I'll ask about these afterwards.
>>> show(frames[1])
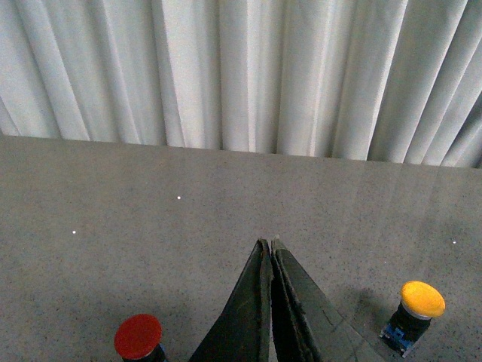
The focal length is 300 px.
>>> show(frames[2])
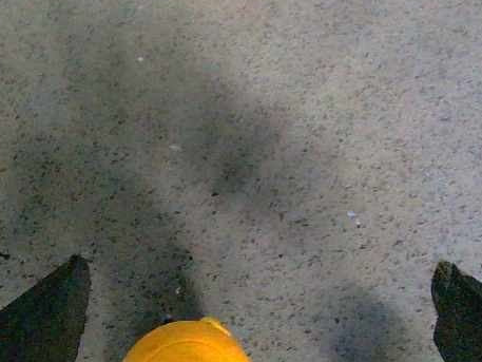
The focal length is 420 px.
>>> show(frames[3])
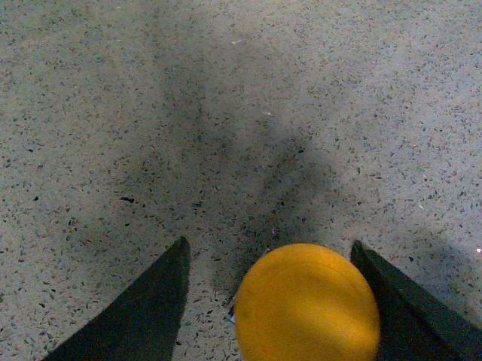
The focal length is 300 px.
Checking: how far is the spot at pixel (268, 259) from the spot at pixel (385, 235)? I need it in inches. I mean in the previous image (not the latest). 2.5 inches
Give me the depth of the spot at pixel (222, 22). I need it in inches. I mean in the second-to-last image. 10.0 inches or so.
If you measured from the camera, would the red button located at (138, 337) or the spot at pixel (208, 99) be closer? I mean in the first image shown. I'd say the red button located at (138, 337).
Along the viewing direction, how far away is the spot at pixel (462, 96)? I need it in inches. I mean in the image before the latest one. The spot at pixel (462, 96) sits about 10.6 inches away.
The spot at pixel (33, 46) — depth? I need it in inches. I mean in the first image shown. Close to 23.9 inches.
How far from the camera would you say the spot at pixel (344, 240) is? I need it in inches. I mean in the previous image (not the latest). The spot at pixel (344, 240) sits about 8.3 inches away.
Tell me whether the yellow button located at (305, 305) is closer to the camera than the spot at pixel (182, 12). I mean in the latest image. yes
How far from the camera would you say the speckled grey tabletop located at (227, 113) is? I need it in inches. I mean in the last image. 7.0 inches or so.
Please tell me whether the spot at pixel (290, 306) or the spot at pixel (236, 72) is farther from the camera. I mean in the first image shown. The spot at pixel (236, 72), by depth.
